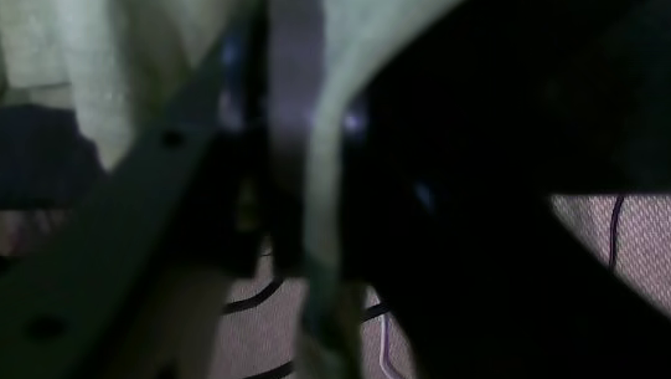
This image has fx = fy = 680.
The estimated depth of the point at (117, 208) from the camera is 7.3 centimeters.
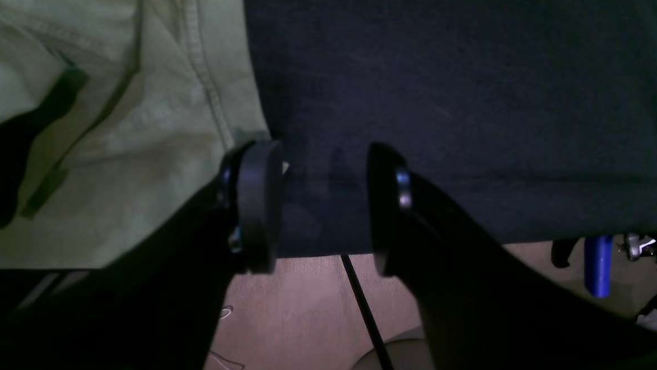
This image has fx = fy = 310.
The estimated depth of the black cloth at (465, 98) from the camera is 17.8 centimeters.
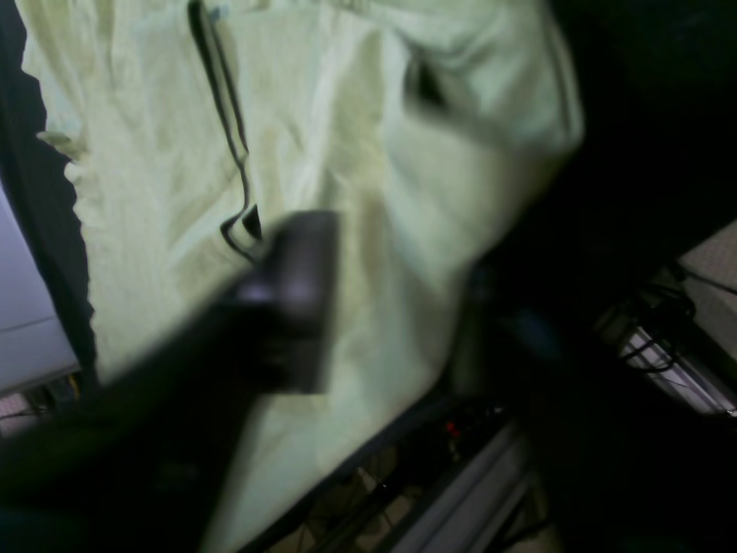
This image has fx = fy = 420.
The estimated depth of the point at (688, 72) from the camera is 8.3 centimeters.
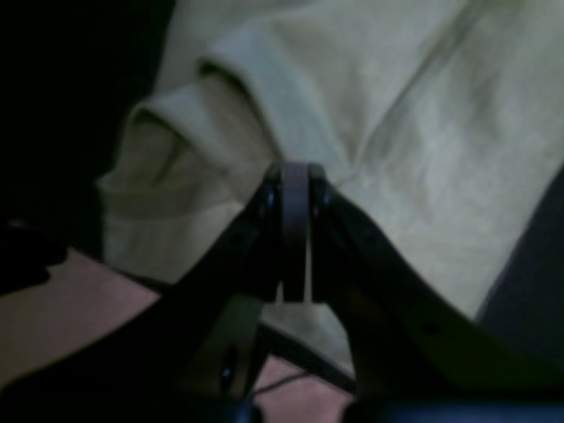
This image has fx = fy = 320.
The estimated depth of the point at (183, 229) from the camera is 20.6 centimeters.
